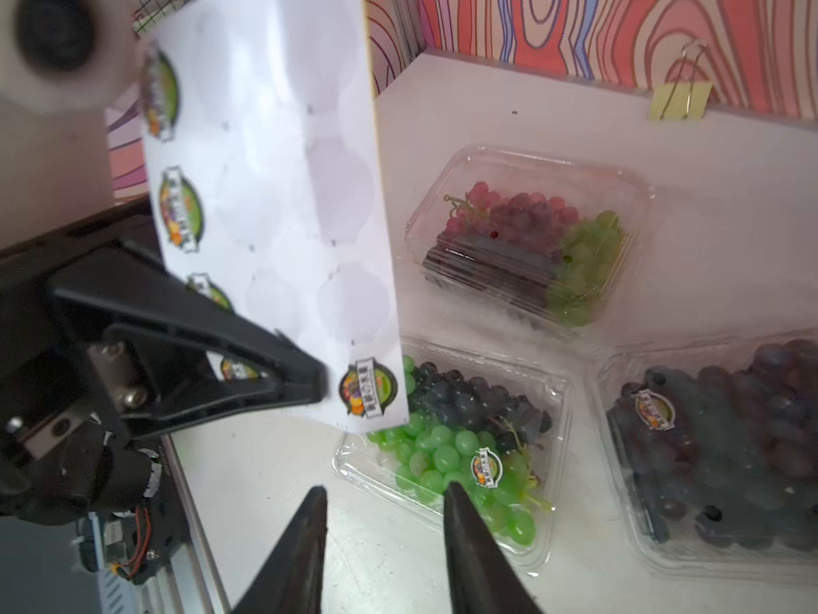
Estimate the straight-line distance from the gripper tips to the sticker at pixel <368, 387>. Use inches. 1.3 in in a straight line.
